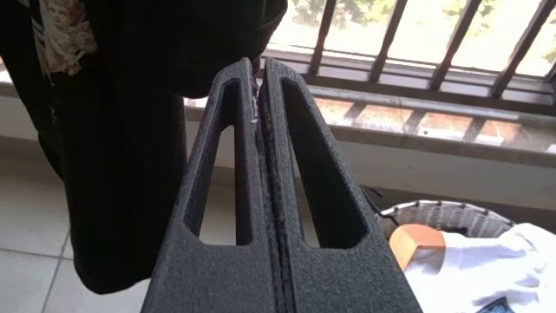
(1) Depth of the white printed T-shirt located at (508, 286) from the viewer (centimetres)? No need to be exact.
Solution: It's 83 centimetres away.
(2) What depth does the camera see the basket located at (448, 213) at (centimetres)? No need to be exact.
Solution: Its depth is about 91 centimetres.
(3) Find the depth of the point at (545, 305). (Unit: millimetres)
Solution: That's 822 millimetres.
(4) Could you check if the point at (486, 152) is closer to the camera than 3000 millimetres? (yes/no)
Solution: yes
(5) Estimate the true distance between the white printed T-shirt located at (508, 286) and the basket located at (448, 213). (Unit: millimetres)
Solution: 132 millimetres
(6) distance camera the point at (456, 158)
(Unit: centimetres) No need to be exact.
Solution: I'd estimate 135 centimetres.
